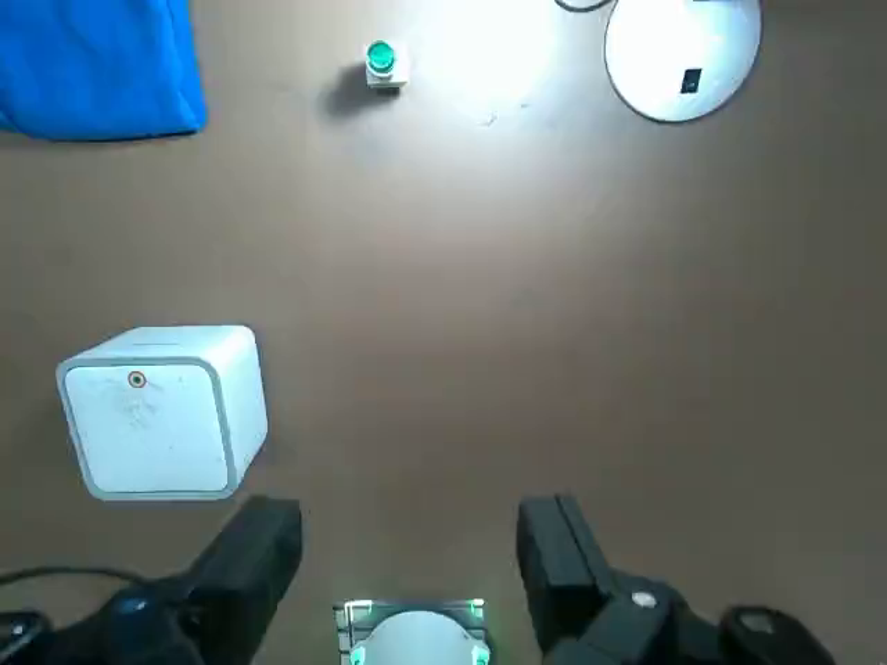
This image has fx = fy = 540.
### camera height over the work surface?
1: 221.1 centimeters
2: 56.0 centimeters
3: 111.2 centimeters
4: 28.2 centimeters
2

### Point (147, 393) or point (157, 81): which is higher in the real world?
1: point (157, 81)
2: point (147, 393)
2

